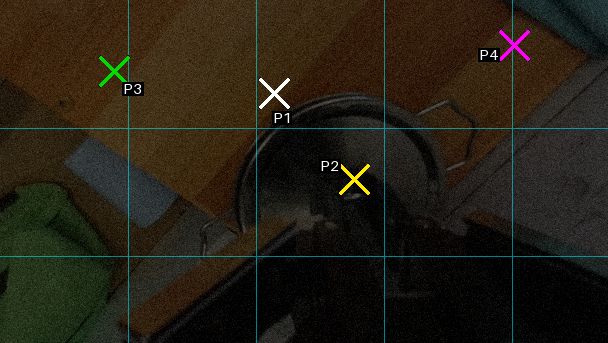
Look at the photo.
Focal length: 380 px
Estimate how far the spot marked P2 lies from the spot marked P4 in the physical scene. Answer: 4.1 in
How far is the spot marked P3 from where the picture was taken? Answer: 6.5 in
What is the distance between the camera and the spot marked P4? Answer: 7.5 in
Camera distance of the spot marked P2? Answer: 7.0 in
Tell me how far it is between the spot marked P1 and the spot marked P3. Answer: 2.8 in
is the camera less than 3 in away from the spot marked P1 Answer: no
